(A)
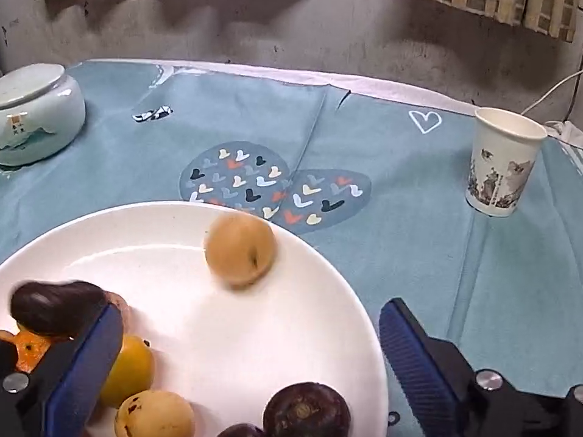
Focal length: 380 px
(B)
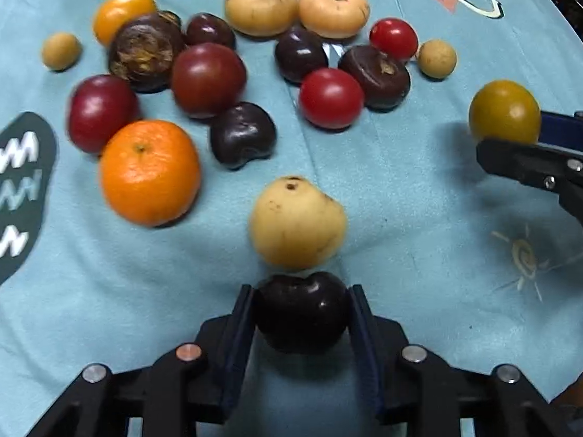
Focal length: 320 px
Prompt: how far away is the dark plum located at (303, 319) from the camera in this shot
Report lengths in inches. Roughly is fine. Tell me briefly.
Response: About 4 in from the camera.

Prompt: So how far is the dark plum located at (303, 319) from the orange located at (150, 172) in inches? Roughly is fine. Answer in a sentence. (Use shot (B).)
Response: I'd say 3 in.

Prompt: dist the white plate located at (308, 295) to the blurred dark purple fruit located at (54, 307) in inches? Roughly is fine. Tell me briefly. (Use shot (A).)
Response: Estimated: 5 in.

